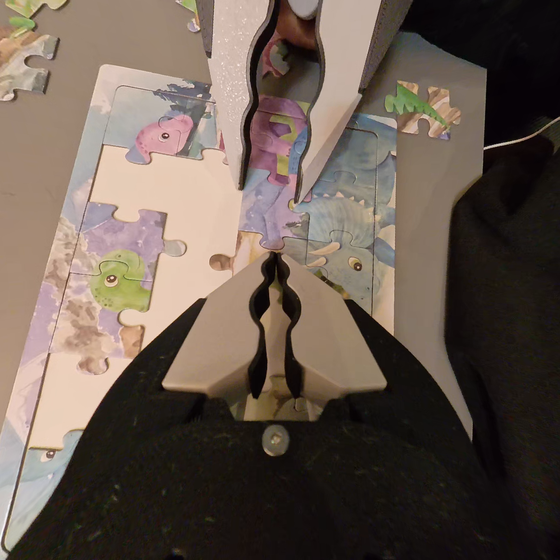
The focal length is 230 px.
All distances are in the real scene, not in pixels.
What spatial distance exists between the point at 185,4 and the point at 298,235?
0.650 feet

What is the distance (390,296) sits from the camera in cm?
16.1

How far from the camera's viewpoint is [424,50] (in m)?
0.198

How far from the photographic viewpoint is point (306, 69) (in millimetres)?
182

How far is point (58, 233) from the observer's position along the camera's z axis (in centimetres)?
14.2

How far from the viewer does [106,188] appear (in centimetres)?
15.0

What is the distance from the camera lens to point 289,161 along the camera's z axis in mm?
168

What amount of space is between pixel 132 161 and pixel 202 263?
0.271 ft

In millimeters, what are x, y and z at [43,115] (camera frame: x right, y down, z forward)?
(-153, -107, 152)

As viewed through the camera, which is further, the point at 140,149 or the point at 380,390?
the point at 140,149

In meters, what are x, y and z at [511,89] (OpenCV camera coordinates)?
(0.209, -0.172, 0.213)

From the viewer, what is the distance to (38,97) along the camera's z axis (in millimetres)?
154

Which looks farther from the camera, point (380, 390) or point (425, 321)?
point (425, 321)

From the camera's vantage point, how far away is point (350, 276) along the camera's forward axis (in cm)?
16.0

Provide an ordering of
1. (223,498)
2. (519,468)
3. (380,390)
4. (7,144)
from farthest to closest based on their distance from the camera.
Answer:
(7,144)
(519,468)
(380,390)
(223,498)

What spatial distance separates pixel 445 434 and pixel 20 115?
267 mm

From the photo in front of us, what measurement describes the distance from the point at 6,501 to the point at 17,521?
0.011 meters
